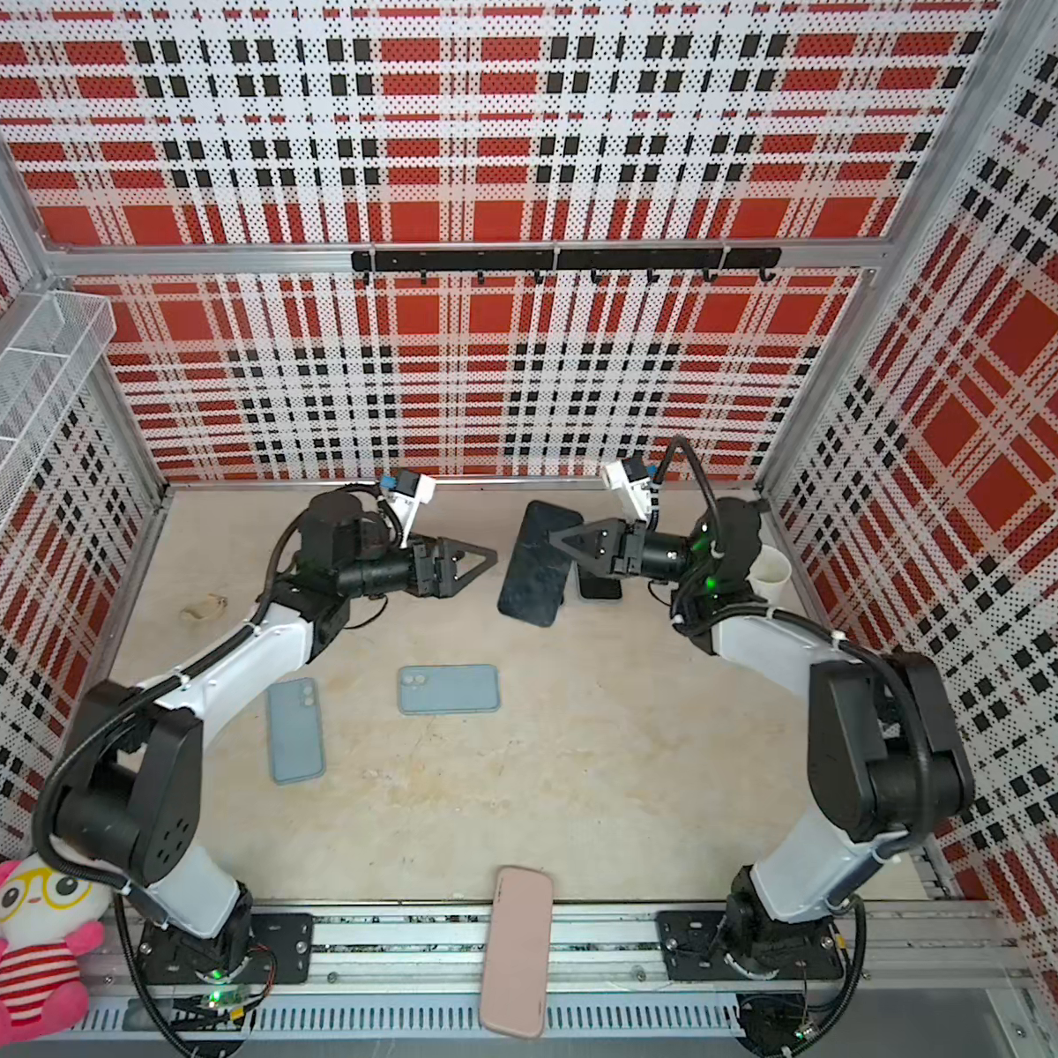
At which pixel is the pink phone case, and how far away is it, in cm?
(518, 936), 74.2 cm
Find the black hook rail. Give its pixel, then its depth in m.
(710, 260), 0.903 m
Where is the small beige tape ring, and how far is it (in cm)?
(212, 610), 104.1 cm
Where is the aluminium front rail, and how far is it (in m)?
(384, 972), 0.743 m
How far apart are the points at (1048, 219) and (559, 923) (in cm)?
95.7
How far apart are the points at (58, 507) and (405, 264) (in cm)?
62.8
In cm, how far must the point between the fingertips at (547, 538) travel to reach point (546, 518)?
2.4
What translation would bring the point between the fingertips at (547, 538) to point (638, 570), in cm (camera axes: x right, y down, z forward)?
9.2, 3.7, -5.9
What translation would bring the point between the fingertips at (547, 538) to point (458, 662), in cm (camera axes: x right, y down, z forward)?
-10.1, 18.7, 20.3
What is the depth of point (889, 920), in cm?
78.1
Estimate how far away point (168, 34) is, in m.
0.729
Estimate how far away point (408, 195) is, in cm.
86.0
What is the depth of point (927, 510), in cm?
87.4
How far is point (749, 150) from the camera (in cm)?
82.3
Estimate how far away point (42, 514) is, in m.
0.934
